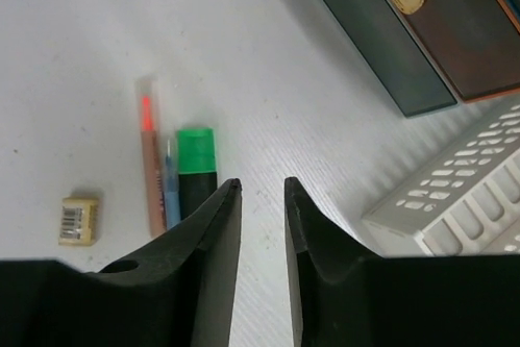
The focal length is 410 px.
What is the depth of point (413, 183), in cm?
31.2
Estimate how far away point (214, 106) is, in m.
0.313
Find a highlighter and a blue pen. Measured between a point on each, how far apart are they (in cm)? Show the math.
Highlighter: at (197, 168), depth ≈ 29.2 cm
Blue pen: at (172, 199), depth ≈ 29.4 cm
Gap in the image plane ≈ 2.9 cm
Depth gap = 29.4 − 29.2 = 0.2 cm
Straight-line distance = √(gap in the image plane² + depth gap²) = √(2.9² + 0.2²) = 2.9 cm
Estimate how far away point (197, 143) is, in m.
0.294
